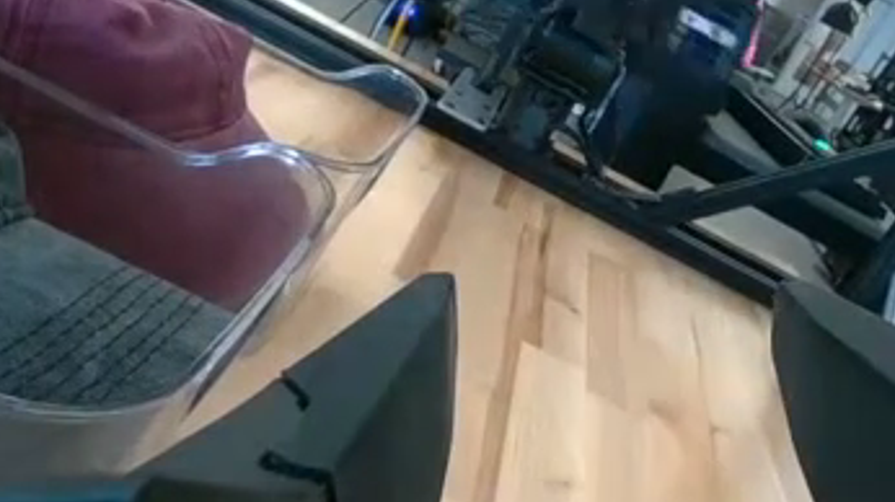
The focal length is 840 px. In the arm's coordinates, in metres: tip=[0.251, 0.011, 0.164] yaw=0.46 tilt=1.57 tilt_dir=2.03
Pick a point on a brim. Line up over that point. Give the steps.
Brim: pixel (21, 316)
Where the gripper would land: below the image
Error right in the image ≈ -0.107 m
Error up in the image ≈ 0.103 m
Image right, in the arm's axes = (cos(yaw), sin(yaw)) = (cos(0.46), sin(0.46)) = (0.896, 0.444)
Image up, in the arm's axes = (-sin(yaw), cos(yaw)) = (-0.444, 0.896)
Move = error right × image right + error up × image up = -0.107 × (0.896, 0.444) + 0.103 × (-0.444, 0.896) = (-0.142, 0.045) m
Target = tip + move = (0.251, 0.011) + (-0.142, 0.045) = (0.109, 0.056) m
Distance to move = √((-0.142)² + 0.045²) = 0.149 m
Lined up before the move (within 0.02 m)? 0.149 ≥ 0.02, so no
